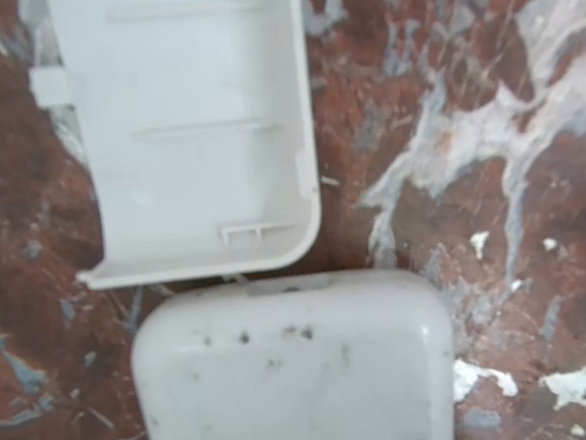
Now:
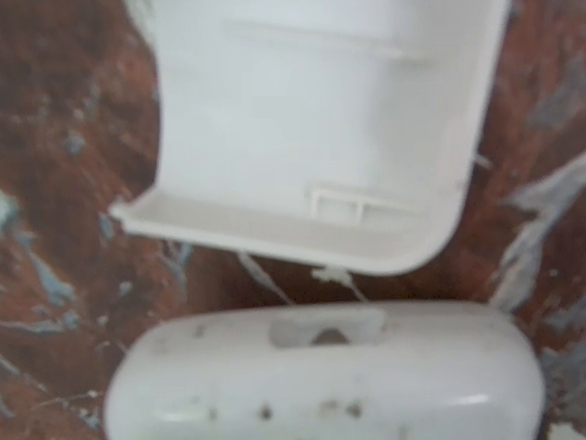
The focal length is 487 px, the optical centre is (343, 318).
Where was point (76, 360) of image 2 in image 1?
[56, 439]
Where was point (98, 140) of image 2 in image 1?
[52, 242]
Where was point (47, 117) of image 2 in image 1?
[9, 235]
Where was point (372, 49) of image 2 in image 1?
[238, 126]
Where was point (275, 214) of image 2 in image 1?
[199, 254]
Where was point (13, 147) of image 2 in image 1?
out of view
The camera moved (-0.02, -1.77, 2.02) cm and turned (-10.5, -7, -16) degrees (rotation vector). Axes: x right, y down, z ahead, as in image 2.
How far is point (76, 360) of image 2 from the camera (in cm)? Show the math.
In image 1: (56, 439)
Lens distortion: small, but non-square pixels can throw off triangulation
Depth ~ 8.5 cm
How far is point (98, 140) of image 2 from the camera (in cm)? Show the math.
In image 1: (52, 242)
Lens distortion: small, but non-square pixels can throw off triangulation
Depth ~ 6.4 cm
